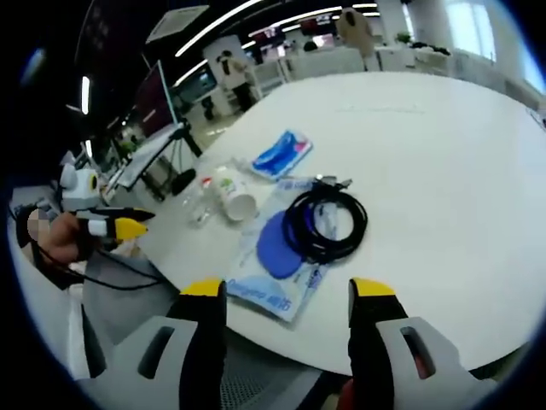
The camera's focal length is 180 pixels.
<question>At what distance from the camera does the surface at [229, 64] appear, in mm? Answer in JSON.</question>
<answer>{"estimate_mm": 2523}</answer>
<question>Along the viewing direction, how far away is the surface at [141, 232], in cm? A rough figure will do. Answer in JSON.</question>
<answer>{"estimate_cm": 19}</answer>
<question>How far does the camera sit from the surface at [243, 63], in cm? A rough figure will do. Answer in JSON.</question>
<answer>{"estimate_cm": 255}</answer>
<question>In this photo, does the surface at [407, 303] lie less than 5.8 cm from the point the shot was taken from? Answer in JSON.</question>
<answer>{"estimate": false}</answer>
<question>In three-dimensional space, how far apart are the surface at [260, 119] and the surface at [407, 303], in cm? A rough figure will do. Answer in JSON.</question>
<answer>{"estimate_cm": 69}</answer>
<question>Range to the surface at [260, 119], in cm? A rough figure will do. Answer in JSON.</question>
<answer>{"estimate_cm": 63}</answer>
